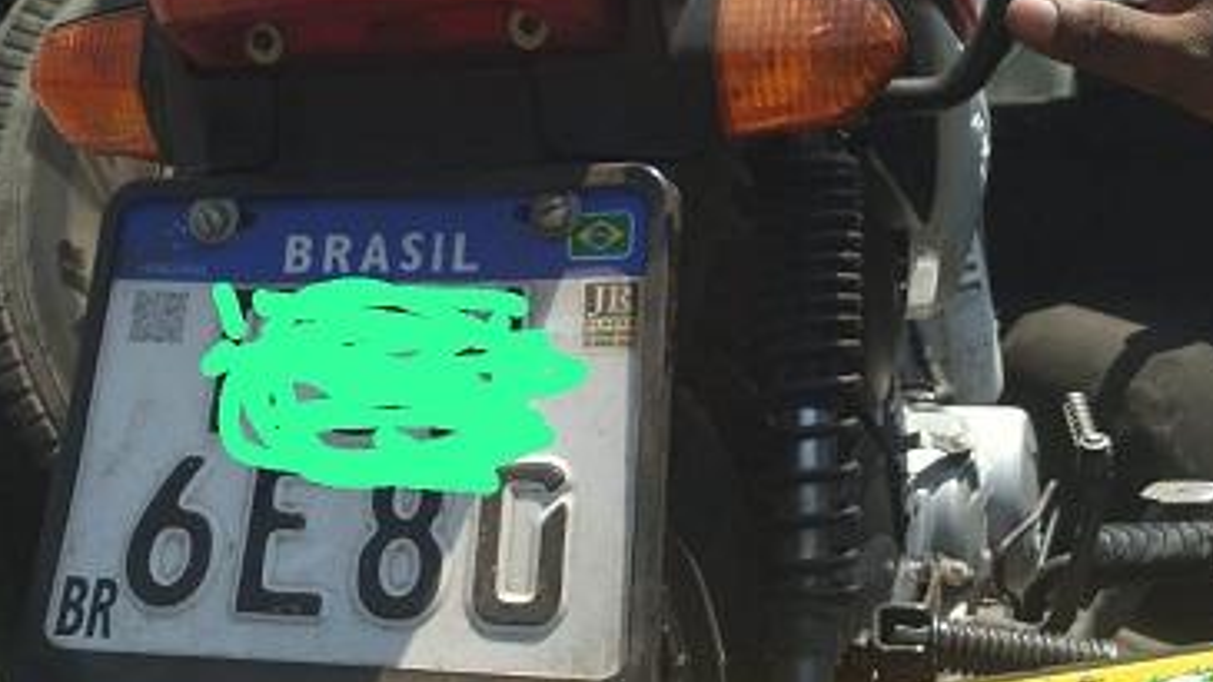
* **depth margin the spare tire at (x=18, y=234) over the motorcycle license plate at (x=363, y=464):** 0.66m
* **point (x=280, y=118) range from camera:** 1.33m
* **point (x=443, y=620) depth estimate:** 1.14m
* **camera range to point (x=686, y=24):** 1.29m
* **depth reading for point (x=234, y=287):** 1.24m
